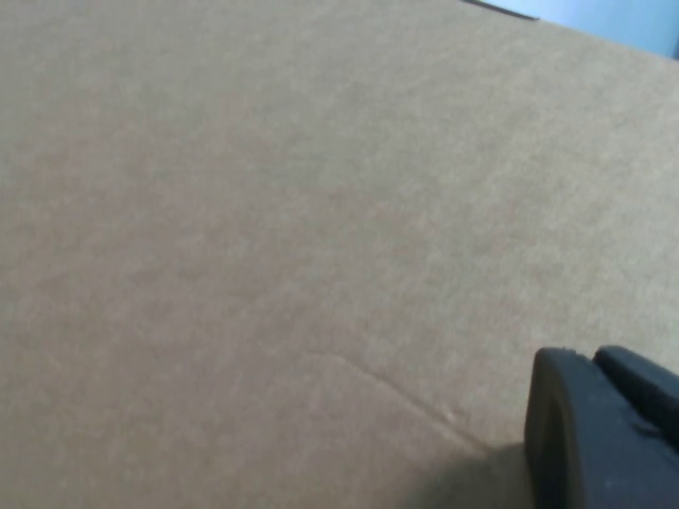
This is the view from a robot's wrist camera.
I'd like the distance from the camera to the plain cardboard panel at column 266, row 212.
183 mm.
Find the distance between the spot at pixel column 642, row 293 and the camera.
161 mm.
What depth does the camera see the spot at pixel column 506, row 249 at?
172 mm.
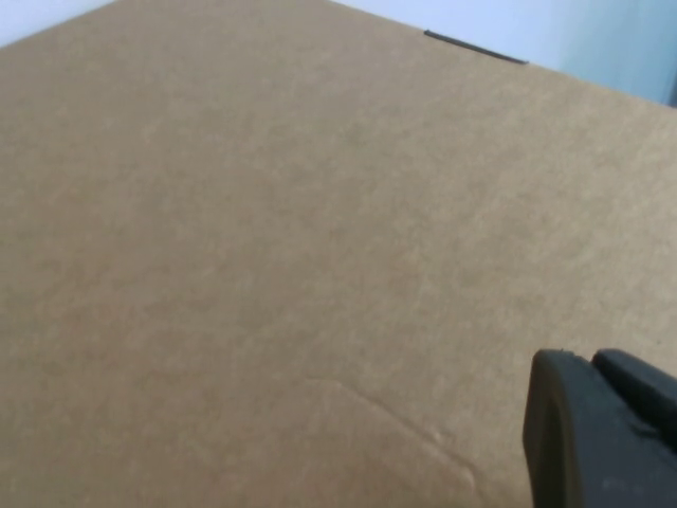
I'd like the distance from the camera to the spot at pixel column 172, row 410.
157 mm.
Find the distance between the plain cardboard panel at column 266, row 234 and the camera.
203 mm.
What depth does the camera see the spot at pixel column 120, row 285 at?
188 mm.
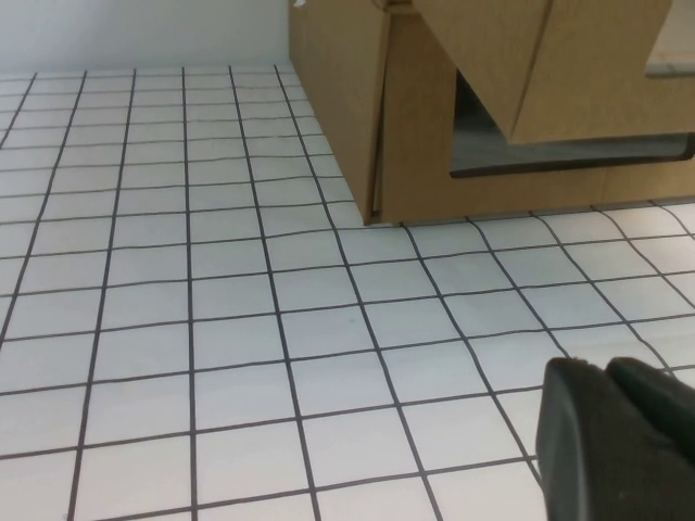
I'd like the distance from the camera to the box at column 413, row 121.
399 mm.
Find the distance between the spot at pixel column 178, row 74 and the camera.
662 mm.
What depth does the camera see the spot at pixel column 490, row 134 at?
425 mm.
